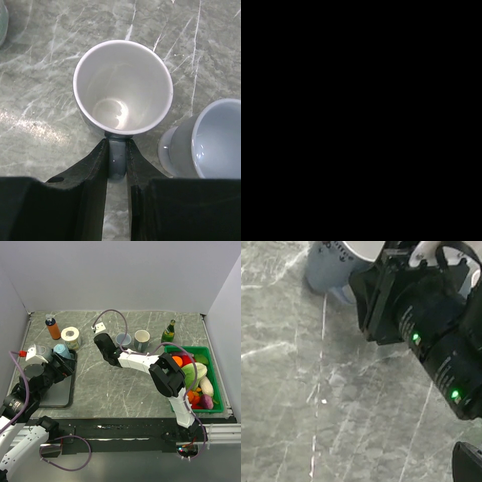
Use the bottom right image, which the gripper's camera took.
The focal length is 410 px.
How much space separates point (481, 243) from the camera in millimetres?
318

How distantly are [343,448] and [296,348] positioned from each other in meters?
0.13

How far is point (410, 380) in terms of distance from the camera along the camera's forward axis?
572mm

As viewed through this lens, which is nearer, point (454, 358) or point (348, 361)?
point (454, 358)

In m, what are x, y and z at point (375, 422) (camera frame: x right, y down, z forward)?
(0.017, 0.076, 0.510)

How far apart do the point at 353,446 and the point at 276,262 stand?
0.765 ft

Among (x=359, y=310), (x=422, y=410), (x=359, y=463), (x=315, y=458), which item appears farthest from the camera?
(x=422, y=410)

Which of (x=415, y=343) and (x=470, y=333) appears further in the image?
(x=415, y=343)

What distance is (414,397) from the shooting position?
0.57m

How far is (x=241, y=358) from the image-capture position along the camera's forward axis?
425mm

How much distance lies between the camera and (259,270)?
0.47m

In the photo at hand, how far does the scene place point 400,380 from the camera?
1.838 ft

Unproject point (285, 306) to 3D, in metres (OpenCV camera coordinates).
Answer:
(-0.087, -0.062, 0.479)

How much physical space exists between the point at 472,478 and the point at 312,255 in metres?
0.40

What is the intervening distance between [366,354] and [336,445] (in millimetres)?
132

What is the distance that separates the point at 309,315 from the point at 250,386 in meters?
0.12

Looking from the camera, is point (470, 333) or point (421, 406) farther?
point (421, 406)

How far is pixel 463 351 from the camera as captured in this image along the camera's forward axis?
0.959ft

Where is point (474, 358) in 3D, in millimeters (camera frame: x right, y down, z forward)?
(78, -2, 288)

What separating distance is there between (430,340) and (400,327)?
39 millimetres

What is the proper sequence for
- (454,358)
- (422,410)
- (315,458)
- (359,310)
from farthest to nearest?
1. (422,410)
2. (315,458)
3. (359,310)
4. (454,358)

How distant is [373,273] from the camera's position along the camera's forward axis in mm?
377

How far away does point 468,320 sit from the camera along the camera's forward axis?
10.72 inches
